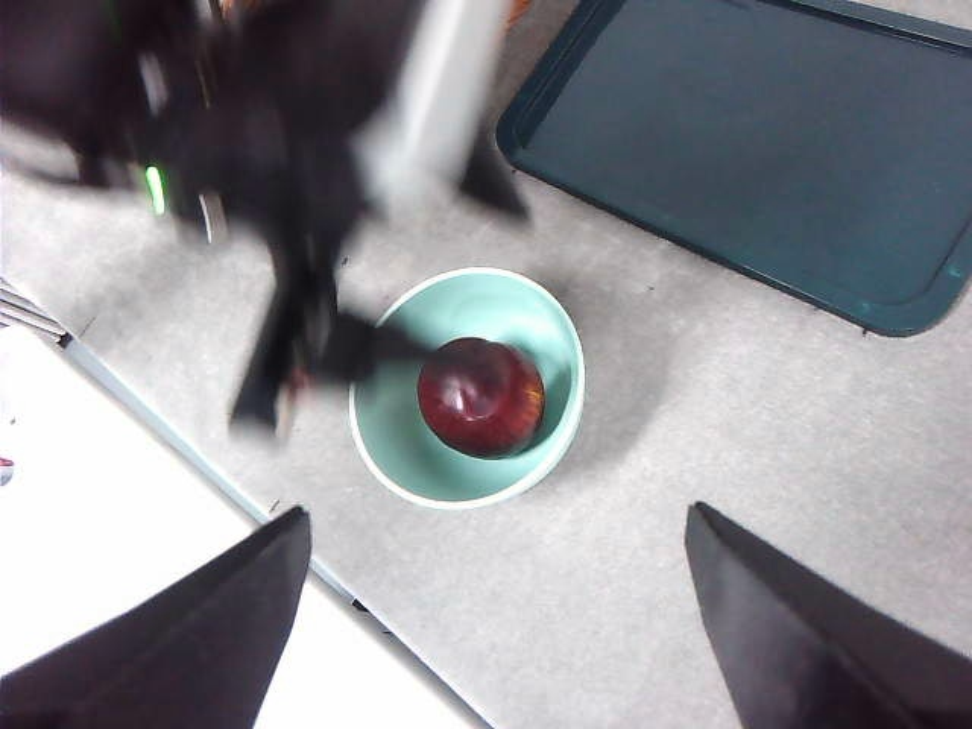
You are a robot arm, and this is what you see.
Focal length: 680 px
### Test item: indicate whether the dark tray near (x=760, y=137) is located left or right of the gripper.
The lateral correction needed for the dark tray near (x=760, y=137) is to the right.

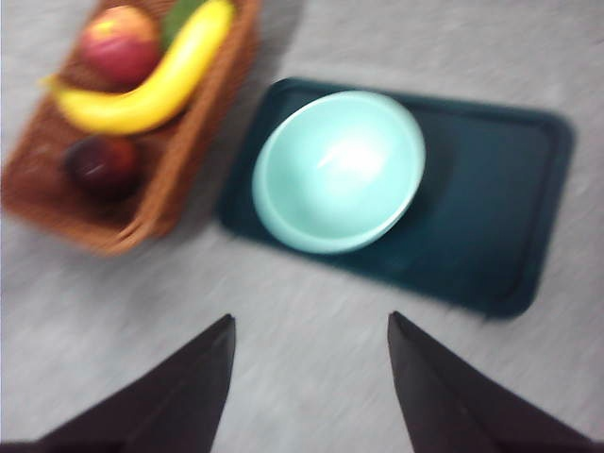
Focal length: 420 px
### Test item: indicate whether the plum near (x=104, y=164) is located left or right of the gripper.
The lateral correction needed for the plum near (x=104, y=164) is to the left.

